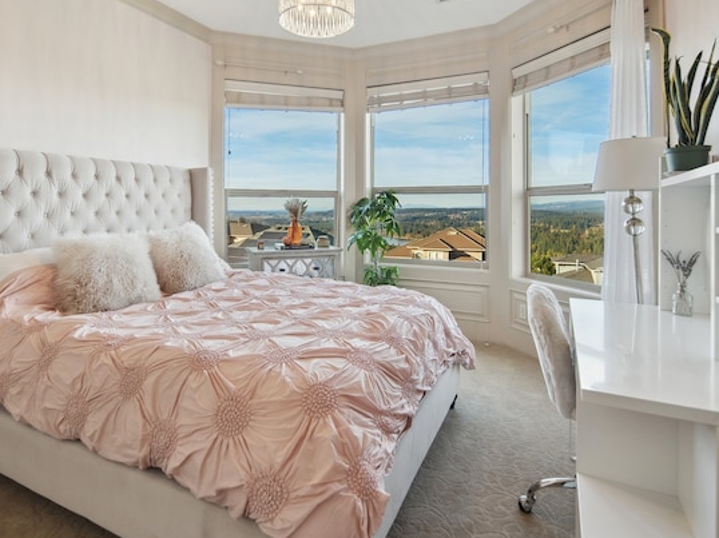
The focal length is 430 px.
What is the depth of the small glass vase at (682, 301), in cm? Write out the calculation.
Endpoints: (683, 282), (682, 316)
Real size ≈ 15.3 cm
Apparent size = √((683 − 682)² + (316 − 282)²) = 34 px
Depth = focal length × real size / apparent size = 430 × 15.3 / 34 = 193.5 cm
